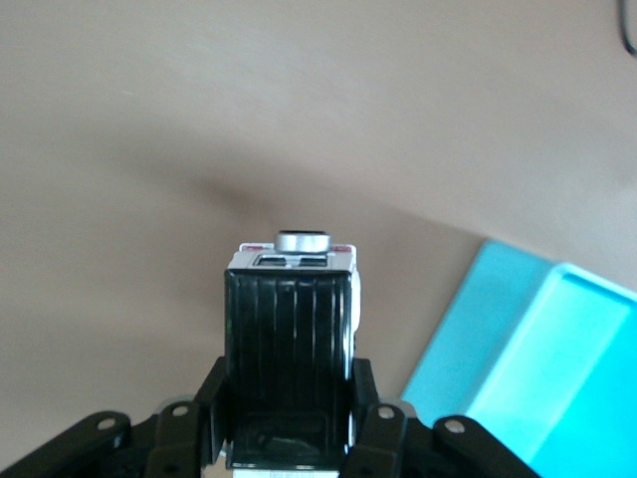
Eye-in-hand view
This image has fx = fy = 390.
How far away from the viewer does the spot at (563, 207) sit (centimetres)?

39.9

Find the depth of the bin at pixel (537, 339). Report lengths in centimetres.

44.3

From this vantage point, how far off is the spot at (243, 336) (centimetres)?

13.1

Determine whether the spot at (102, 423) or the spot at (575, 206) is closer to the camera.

spot at (102, 423)

